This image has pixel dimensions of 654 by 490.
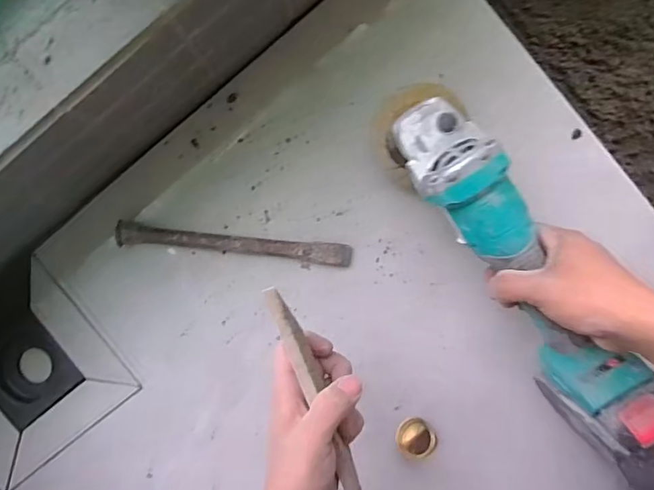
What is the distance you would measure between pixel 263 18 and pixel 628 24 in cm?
36.6

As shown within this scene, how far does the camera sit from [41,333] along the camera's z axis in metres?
0.547

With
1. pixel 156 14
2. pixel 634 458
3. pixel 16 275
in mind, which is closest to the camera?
pixel 156 14

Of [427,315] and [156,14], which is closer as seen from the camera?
[156,14]

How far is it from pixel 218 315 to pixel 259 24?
0.984 feet

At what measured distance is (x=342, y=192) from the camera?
52.4 centimetres

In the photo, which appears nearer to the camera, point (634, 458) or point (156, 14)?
point (156, 14)

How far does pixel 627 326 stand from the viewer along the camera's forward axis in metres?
0.366

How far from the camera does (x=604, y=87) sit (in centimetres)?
52.7

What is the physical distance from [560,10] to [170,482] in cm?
64.9

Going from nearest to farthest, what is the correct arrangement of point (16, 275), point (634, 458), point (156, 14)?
point (156, 14) < point (634, 458) < point (16, 275)

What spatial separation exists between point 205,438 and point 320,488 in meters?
0.237

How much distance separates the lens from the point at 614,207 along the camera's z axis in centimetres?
53.4

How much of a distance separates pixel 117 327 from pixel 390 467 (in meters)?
0.334

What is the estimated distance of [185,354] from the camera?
1.743 feet

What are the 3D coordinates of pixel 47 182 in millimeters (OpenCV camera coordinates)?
(-252, -56, 430)

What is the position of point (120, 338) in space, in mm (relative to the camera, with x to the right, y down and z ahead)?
(-228, 104, 534)

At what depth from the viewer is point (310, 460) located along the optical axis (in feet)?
1.101

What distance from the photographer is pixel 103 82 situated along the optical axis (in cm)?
34.6

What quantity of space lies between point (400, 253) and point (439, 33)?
227mm

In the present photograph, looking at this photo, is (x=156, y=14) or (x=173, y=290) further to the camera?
(x=173, y=290)

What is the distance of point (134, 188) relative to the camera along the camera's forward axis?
52.0 cm

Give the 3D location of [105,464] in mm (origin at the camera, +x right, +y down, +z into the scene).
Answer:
(-245, 243, 534)
